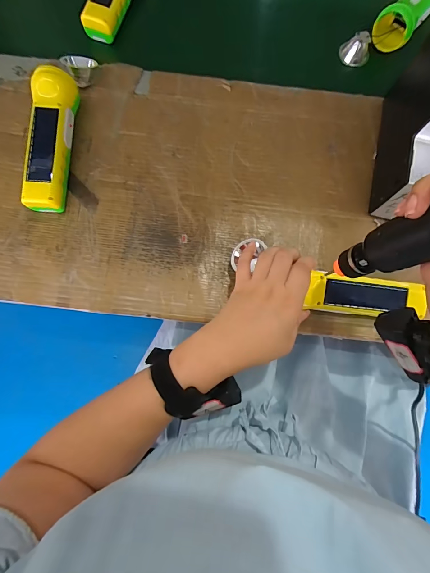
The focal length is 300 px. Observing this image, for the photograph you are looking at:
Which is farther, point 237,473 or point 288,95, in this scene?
point 288,95

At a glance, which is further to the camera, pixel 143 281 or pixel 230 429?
pixel 143 281

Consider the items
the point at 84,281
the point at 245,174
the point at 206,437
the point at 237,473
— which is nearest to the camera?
the point at 237,473

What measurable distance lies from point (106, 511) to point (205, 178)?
13.57 inches

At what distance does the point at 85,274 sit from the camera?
35.0cm

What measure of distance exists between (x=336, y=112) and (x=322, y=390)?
0.375 meters

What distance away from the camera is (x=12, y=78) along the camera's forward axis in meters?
0.403

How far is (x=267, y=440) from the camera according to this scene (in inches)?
11.41

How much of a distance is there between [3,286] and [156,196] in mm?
209

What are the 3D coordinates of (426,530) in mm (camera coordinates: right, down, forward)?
(127, 147, 179)

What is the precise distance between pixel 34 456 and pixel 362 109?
55.6 cm

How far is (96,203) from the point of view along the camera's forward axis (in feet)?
1.220

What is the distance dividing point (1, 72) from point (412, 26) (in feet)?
1.848

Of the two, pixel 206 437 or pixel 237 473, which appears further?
pixel 206 437

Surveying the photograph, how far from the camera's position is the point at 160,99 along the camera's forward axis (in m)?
0.399

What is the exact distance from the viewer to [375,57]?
17.39 inches

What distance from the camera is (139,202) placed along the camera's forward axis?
37.5 cm

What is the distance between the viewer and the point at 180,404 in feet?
0.906

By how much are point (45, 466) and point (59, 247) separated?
22.9cm

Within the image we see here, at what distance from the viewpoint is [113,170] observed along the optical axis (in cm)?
38.1

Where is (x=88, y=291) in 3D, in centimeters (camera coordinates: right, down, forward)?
(-14.7, 0.6, 34.4)

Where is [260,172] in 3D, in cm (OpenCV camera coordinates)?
(6.0, -14.8, 38.7)

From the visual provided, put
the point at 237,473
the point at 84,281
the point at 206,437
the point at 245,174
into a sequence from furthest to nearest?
the point at 245,174, the point at 84,281, the point at 206,437, the point at 237,473
